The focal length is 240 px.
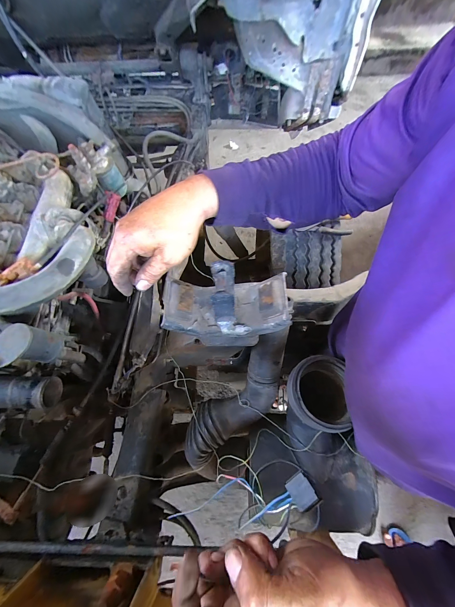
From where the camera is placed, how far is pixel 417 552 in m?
0.22

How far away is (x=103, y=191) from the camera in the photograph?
2.069ft

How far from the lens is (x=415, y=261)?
0.23m

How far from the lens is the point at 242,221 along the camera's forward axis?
1.065 ft

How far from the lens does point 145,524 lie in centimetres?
53.7

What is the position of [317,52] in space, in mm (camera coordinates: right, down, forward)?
(263, -731, 707)

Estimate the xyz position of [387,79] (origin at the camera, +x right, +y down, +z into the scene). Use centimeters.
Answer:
(125.5, -175.2, 189.8)

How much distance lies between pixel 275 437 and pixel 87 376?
513 millimetres

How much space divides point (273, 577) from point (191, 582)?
0.07m

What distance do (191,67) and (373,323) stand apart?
48.16 inches

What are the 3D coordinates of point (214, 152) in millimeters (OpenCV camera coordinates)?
(-91, -1019, 1641)

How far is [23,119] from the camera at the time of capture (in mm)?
637

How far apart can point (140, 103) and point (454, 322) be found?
51.50 inches

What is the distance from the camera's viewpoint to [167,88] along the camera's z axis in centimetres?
105.9

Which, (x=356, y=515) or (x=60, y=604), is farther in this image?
(x=356, y=515)

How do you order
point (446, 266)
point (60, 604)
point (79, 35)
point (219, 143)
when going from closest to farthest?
1. point (446, 266)
2. point (60, 604)
3. point (79, 35)
4. point (219, 143)

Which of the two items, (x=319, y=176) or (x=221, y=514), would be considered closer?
(x=319, y=176)

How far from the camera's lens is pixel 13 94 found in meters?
0.55

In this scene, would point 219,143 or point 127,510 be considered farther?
point 219,143

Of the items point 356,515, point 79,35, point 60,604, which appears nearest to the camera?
point 60,604

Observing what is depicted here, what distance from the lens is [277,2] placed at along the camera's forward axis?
0.67 metres

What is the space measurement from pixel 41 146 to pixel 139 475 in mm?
958

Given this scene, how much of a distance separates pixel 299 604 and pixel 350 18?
1.17m
